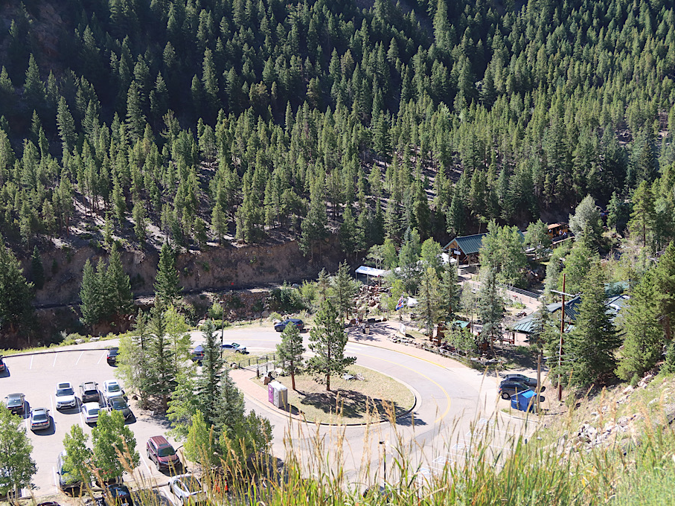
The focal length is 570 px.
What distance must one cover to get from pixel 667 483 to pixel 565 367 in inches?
1125

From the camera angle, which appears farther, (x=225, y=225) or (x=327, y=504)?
(x=225, y=225)

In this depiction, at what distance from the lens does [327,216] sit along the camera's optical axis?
7975cm

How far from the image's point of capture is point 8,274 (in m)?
56.6

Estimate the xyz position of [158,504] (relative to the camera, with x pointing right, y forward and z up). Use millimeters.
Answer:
(-1562, 5009, -2196)

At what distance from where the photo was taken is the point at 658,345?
3033 centimetres

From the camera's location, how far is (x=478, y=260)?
69.6m

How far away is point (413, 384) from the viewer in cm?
3786

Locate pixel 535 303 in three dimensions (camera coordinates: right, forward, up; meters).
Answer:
(19.23, 55.53, -4.95)

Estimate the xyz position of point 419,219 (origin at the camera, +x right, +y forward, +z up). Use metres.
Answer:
(10.81, 75.53, 4.47)

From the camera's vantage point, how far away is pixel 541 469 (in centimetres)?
509

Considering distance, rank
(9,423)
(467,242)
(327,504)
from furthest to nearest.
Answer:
(467,242)
(9,423)
(327,504)

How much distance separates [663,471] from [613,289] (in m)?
48.9

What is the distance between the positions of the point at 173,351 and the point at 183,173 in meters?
46.7

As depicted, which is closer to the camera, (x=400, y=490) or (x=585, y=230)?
(x=400, y=490)

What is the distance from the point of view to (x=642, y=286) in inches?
1286

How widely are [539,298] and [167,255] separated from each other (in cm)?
3868

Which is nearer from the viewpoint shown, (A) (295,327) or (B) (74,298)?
(A) (295,327)

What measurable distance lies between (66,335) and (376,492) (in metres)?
60.6

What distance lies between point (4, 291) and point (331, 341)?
37.0 metres

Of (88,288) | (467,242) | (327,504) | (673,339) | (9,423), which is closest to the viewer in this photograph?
(327,504)

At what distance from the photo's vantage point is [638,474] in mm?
5549

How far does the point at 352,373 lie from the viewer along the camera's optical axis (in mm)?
39653
